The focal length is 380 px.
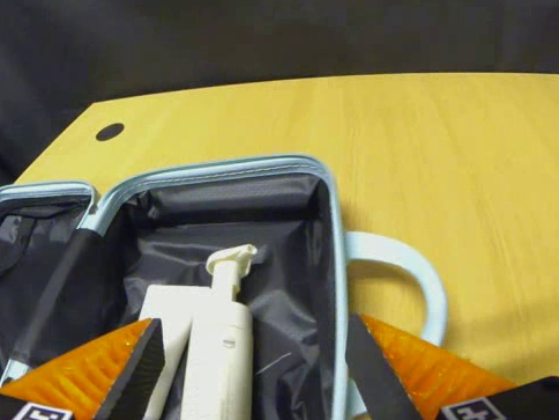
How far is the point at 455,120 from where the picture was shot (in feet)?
1.58

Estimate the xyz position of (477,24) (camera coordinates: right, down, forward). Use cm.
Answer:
(36.0, -35.5, 51.0)

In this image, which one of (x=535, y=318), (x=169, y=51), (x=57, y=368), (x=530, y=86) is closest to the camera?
(x=57, y=368)

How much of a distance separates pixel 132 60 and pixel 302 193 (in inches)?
20.98

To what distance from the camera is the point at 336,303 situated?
24.0 centimetres

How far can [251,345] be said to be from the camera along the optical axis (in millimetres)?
284

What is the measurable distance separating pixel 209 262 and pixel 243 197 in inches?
3.24

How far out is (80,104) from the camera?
74.7cm

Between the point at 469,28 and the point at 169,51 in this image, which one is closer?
the point at 469,28

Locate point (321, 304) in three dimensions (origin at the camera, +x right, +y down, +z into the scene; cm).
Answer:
(3.4, 8.5, 28.2)

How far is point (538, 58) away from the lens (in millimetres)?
527

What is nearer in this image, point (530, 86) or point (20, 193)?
point (20, 193)

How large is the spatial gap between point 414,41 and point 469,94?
146mm

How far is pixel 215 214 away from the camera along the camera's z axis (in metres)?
0.39

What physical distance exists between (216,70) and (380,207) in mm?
454

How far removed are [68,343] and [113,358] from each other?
0.652 ft

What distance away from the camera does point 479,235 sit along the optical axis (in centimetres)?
33.9

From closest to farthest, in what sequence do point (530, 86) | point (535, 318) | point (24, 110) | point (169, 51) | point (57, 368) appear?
point (57, 368) → point (535, 318) → point (530, 86) → point (169, 51) → point (24, 110)

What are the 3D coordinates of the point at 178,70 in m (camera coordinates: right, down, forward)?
(-0.196, -0.307, 0.657)

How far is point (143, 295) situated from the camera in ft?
1.15

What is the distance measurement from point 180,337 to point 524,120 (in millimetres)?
547

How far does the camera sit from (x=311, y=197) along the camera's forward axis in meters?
0.35
